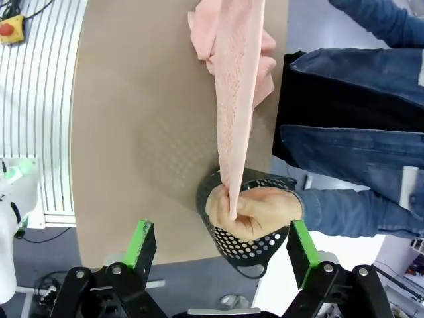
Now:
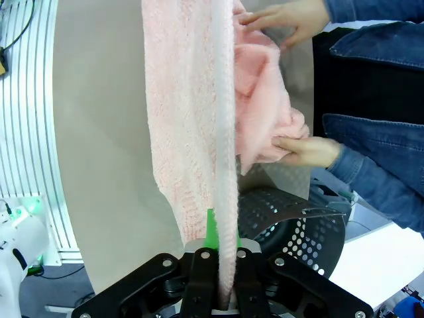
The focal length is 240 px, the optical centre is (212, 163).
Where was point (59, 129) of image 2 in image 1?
[78, 96]
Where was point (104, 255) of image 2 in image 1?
[96, 212]
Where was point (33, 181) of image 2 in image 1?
[31, 143]
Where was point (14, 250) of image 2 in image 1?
[12, 204]
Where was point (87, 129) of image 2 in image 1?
[102, 100]
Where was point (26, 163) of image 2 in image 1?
[28, 127]
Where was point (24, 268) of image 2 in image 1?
[18, 222]
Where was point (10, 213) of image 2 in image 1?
[5, 171]
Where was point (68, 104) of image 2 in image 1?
[89, 77]
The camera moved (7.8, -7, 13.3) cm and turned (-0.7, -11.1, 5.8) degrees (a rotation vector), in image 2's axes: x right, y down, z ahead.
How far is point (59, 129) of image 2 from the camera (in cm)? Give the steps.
In image 1: (78, 96)
Lens distortion: too large to triangulate
Estimated depth ≈ 42.6 cm
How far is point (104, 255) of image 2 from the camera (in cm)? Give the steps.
In image 1: (96, 212)
Lens distortion: too large to triangulate
Estimated depth ≈ 50.9 cm
